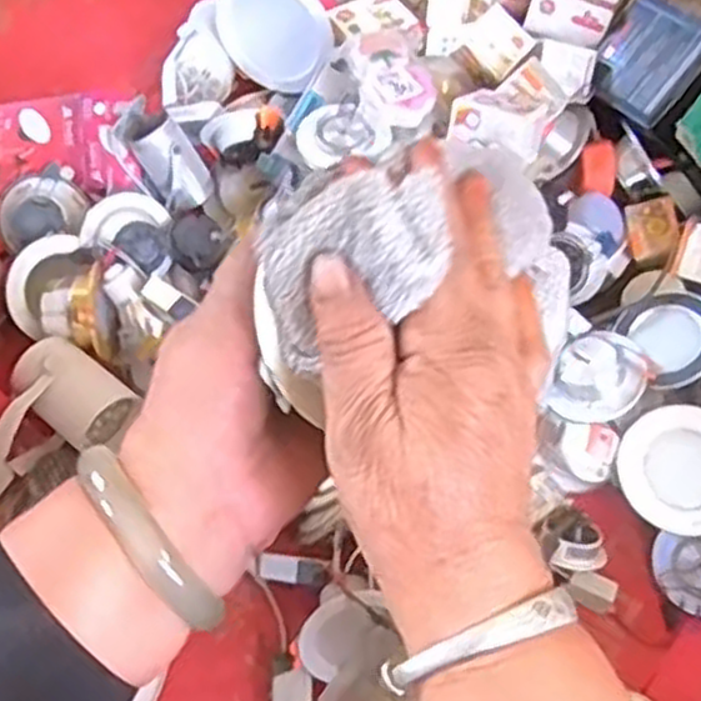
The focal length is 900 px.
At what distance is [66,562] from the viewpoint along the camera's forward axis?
292 millimetres

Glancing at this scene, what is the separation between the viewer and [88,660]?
28.5cm

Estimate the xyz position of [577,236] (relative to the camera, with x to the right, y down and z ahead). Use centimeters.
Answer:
(21.8, -10.9, 86.6)

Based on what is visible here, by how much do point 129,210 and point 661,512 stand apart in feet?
1.883

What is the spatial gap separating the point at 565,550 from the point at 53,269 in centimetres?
55.3

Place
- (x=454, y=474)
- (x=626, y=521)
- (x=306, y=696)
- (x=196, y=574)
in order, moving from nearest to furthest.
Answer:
(x=454, y=474)
(x=196, y=574)
(x=306, y=696)
(x=626, y=521)

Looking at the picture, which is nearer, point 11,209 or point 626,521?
point 626,521

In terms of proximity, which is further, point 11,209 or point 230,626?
point 11,209

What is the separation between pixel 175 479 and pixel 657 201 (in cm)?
71.4

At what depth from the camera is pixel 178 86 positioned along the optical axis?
1013 mm

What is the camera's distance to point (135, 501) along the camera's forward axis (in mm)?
305

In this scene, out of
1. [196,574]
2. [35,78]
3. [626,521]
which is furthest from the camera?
[35,78]

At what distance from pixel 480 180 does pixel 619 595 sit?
0.596 meters

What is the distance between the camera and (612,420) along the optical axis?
808mm

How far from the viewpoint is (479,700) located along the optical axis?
0.820 feet

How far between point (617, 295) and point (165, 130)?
486 millimetres

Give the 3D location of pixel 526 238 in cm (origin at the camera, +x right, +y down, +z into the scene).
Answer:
(6.6, -4.2, 33.8)

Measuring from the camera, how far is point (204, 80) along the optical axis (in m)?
1.026

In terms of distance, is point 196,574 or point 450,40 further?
point 450,40

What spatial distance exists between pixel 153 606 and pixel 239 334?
9.6 cm

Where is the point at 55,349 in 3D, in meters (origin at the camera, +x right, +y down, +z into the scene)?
(-0.270, -0.001, 0.825)

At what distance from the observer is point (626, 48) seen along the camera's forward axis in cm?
91.7

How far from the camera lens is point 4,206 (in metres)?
0.935
